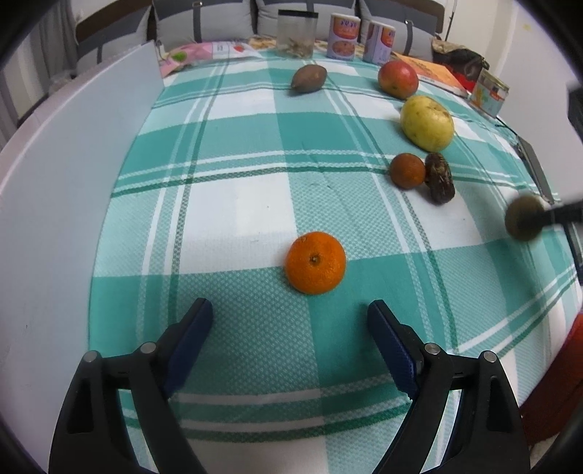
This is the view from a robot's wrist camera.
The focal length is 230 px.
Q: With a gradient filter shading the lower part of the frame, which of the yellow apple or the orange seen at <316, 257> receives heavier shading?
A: the orange
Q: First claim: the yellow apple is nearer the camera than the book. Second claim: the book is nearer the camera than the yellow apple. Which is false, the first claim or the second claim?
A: the second claim
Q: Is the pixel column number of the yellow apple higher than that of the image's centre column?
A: yes
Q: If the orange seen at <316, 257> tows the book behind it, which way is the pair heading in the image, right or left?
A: left
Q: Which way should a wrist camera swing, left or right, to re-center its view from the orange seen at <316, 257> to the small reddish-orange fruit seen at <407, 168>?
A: right
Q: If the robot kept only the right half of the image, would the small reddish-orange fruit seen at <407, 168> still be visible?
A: yes
